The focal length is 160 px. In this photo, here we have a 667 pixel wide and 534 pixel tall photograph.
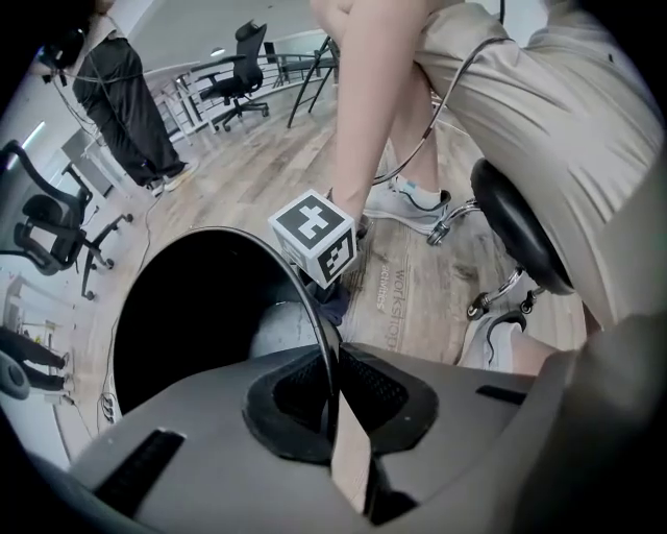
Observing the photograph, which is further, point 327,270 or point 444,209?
point 444,209

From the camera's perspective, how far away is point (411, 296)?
32.8cm

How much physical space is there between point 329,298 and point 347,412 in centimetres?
23.0

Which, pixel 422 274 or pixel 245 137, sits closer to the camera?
pixel 422 274

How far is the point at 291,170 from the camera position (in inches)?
22.34

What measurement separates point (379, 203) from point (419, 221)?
114mm

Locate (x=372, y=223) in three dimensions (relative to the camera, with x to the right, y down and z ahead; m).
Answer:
(0.104, -0.118, 0.421)

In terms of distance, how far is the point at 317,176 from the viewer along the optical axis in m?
0.534

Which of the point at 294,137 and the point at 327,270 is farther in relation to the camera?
the point at 294,137

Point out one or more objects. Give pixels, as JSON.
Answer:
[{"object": "stool", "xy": [519, 225]}]

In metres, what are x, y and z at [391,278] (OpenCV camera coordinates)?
(0.129, 0.029, 0.349)

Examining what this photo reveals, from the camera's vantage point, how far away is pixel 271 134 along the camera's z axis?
0.818 metres

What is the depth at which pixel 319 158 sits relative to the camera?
1.975ft

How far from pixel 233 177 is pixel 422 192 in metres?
0.753

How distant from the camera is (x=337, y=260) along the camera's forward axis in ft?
0.576

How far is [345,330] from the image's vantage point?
1.004ft

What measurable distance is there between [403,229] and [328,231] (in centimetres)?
32.9

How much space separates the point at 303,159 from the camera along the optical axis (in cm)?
60.6
